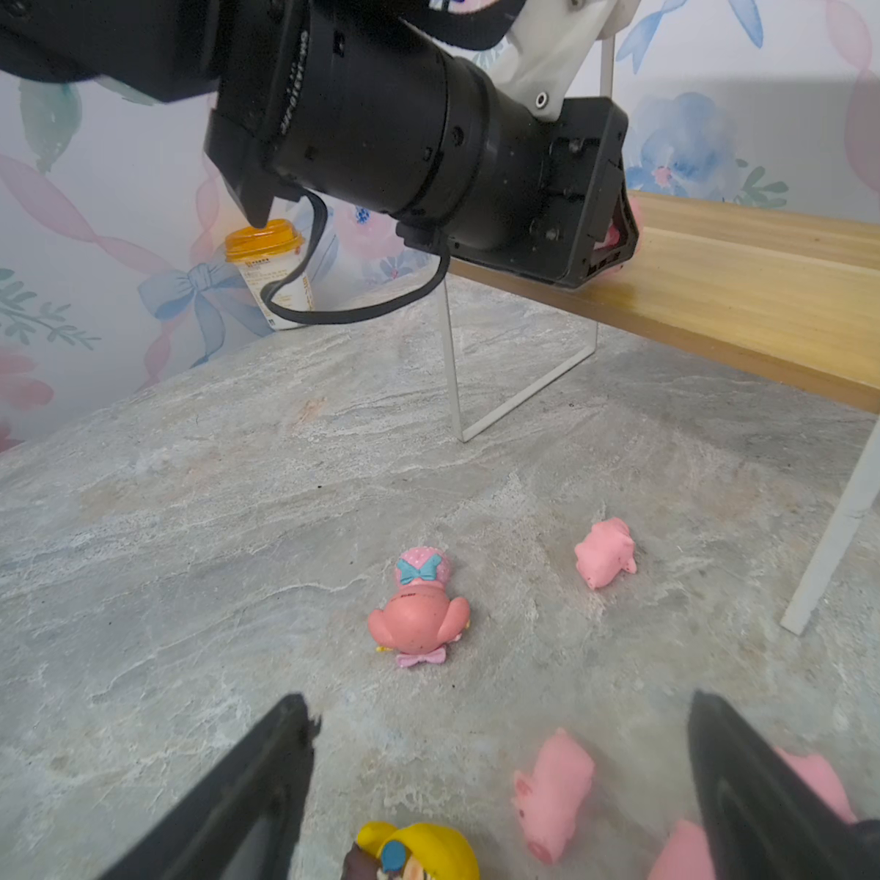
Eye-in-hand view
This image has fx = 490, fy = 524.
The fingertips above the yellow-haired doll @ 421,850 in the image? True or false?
True.

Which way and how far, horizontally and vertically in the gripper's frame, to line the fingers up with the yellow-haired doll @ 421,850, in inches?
It's 1.4 inches left and 5.5 inches down in the gripper's frame.

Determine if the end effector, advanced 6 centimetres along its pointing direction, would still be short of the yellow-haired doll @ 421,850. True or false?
false

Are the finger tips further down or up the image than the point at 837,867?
The finger tips are further up in the image.

